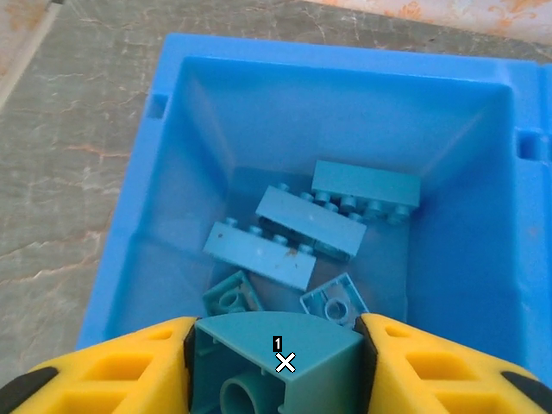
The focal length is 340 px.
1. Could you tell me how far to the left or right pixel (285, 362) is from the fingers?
0.002 m right.
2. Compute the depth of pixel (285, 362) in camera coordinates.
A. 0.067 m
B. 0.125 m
A.
